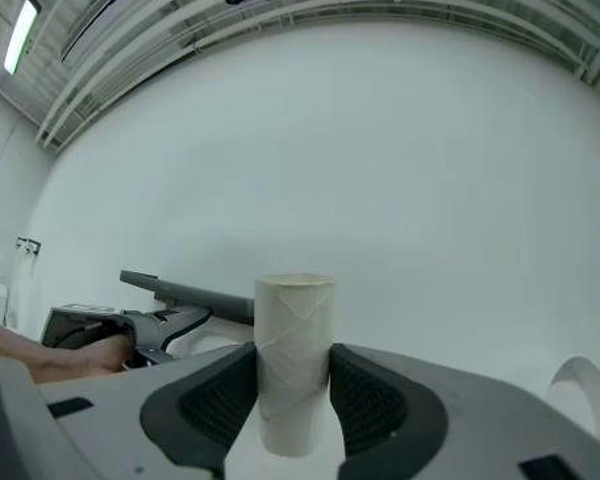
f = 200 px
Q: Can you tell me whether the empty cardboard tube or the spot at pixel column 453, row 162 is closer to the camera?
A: The empty cardboard tube
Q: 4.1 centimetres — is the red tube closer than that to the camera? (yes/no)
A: No red tube visible
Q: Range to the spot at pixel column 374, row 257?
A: 29.7 centimetres
